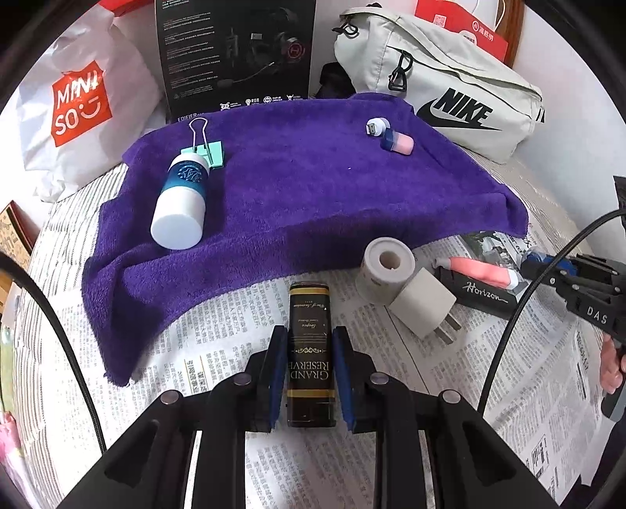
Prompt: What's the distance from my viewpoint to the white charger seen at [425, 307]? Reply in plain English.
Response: I'd estimate 11.5 cm.

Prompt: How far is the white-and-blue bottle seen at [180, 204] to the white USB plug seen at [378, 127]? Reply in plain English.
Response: About 23.7 cm, straight-line.

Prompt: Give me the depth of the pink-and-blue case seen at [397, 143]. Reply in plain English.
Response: Roughly 22.3 cm.

